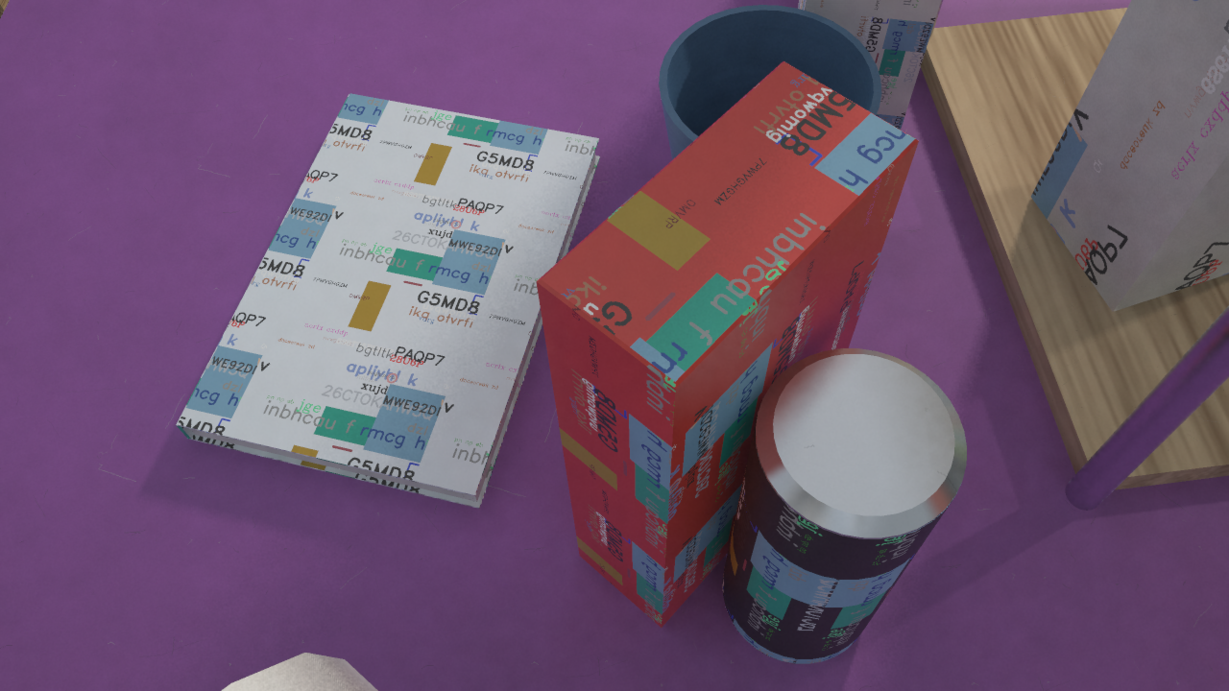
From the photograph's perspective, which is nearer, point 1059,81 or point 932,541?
point 932,541

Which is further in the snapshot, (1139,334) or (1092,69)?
(1092,69)

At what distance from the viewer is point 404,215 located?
44.8cm

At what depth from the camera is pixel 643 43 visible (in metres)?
0.52

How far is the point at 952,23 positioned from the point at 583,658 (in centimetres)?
36.3

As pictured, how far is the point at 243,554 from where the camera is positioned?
38.5cm

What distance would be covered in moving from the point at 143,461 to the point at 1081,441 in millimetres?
362

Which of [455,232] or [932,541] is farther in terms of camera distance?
[455,232]

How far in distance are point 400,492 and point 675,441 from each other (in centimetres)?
19.1

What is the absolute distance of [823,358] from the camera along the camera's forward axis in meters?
0.27

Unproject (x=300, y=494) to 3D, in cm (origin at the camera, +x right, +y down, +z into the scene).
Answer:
(-12.1, 5.8, 39.7)

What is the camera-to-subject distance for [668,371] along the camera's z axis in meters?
0.21

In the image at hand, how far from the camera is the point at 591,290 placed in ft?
0.73

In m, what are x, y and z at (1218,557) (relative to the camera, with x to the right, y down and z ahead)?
(0.221, 0.077, 0.376)

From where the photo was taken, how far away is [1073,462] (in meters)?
0.39

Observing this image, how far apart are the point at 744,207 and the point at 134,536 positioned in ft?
0.93

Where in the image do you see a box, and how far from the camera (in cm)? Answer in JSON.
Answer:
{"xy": [710, 321], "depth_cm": 21.8}

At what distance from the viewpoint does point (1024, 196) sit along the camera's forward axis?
1.466ft
